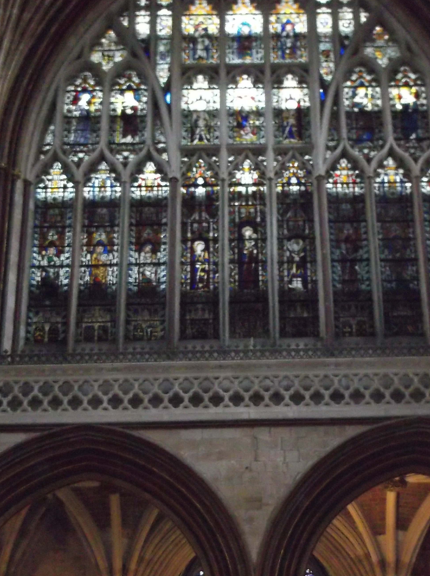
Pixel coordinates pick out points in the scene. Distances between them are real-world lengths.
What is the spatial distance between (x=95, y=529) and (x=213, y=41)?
9232 millimetres

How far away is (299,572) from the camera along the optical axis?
554 inches

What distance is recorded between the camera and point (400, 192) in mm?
18044

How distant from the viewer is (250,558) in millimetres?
13983

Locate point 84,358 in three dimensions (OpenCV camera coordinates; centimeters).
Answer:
(-192, 104, 1570)

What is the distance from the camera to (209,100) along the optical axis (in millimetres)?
19037

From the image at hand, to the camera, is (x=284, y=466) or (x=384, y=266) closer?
(x=284, y=466)

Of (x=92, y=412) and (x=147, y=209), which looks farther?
(x=147, y=209)

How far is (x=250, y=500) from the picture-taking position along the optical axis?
14321 millimetres

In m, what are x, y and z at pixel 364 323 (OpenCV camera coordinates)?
(2.39, 0.57, 16.94)

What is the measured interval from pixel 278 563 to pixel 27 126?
28.4 feet

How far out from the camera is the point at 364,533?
19546mm

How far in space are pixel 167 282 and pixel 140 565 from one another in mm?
5911

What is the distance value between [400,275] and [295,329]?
1.99m

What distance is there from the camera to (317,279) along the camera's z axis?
1719cm

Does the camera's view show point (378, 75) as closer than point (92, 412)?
No

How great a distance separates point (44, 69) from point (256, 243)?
190 inches

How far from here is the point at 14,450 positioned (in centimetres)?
1484

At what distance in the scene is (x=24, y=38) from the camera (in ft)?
60.3

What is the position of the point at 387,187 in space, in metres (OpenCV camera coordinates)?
(2.92, -1.70, 18.09)

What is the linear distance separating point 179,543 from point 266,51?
9.22 metres
